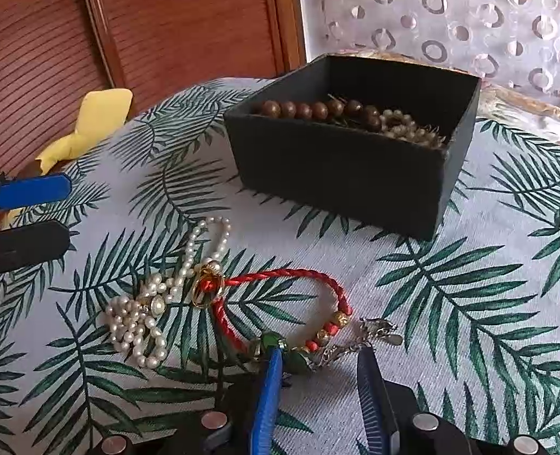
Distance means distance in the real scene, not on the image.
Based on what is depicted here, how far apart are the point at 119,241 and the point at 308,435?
0.175 meters

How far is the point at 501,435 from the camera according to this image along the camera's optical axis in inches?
3.37

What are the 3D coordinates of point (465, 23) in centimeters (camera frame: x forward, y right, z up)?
(141.2, 97.1, 120.4)

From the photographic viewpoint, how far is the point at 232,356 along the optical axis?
0.447 feet

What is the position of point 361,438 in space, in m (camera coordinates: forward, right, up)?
(0.100, 0.028, -0.075)

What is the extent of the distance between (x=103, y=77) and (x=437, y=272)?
38.18 inches

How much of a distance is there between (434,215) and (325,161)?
0.196 ft

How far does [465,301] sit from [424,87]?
0.163 m

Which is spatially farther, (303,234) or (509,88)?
(509,88)

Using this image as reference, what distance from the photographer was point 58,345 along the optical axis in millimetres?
158

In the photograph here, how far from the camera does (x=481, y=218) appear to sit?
0.547ft

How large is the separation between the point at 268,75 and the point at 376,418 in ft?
4.528

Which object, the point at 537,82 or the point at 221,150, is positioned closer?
the point at 221,150

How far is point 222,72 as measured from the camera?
1.093 meters

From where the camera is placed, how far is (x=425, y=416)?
0.228 ft

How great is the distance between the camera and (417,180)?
0.459 ft

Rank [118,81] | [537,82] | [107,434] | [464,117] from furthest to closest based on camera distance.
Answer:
[537,82] > [118,81] > [464,117] > [107,434]

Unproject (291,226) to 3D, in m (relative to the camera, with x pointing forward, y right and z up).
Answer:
(0.188, 0.007, 0.001)

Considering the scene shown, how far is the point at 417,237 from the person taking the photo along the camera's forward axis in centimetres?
16.1

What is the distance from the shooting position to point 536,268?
134 mm

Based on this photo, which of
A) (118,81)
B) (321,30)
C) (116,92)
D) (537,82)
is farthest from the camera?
(321,30)

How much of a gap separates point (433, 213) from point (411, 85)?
12.8cm

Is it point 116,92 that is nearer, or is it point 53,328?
point 53,328
